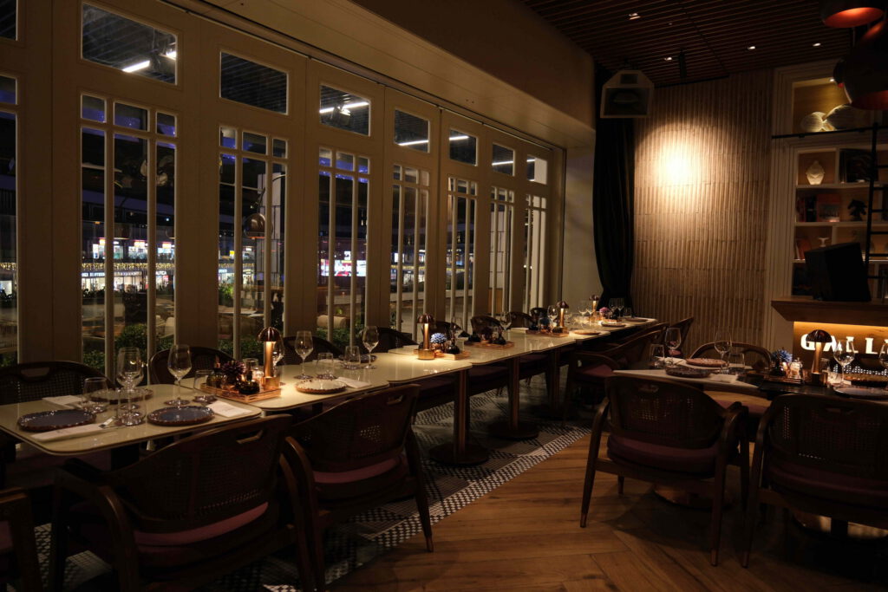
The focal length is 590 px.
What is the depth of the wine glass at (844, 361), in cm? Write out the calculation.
Endpoints: (837, 342), (846, 381)
Real span: about 23.0 cm
Apparent span = sqrt((846 - 837)^2 + (381 - 342)^2) = 40 px
Distance from the camera = focal length * real span / apparent span = 590 * 23.0 / 40 = 339.2 cm
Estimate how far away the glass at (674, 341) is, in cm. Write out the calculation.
Endpoints: (672, 326), (672, 356)
Real span: about 19.8 cm
Apparent span = 356 - 326 = 30 px
Distance from the camera = focal length * real span / apparent span = 590 * 19.8 / 30 = 389.4 cm
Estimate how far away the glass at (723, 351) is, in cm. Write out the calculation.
Endpoints: (727, 330), (722, 371)
Real span: about 24.9 cm
Apparent span = sqrt((727 - 722)^2 + (371 - 330)^2) = 41 px
Distance from the camera = focal length * real span / apparent span = 590 * 24.9 / 41 = 358.3 cm
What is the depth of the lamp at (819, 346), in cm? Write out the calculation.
Endpoints: (825, 330), (812, 373)
Real span: about 25.7 cm
Apparent span = sqrt((825 - 812)^2 + (373 - 330)^2) = 45 px
Distance from the camera = focal length * real span / apparent span = 590 * 25.7 / 45 = 337.0 cm
